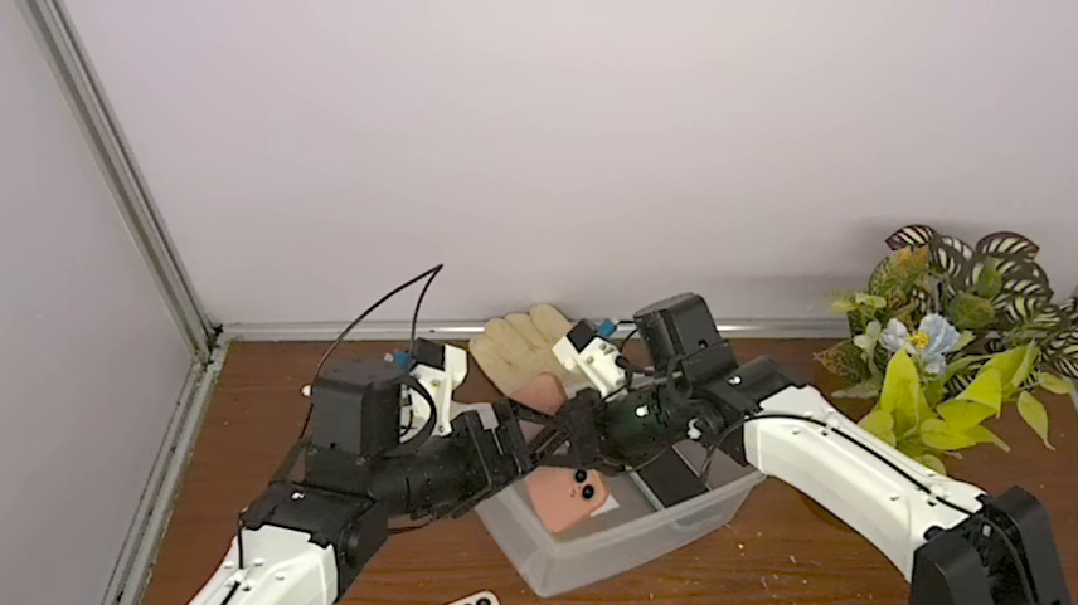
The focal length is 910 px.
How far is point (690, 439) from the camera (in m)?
0.744
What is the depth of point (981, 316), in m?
0.919
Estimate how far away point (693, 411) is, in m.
0.736
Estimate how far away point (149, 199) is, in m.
1.098
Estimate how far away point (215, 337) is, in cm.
126.8
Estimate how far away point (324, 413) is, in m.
0.649
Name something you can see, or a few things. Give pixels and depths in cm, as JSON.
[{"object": "clear plastic storage box", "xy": [634, 522], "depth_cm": 88.5}, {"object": "pink case phone", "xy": [564, 496], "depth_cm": 85.5}, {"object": "artificial plant in vase", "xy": [947, 342], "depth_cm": 84.3}, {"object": "yellow rubber glove", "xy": [515, 355], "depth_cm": 119.9}]
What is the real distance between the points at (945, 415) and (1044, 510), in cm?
28.1
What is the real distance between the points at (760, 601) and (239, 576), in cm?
59.2
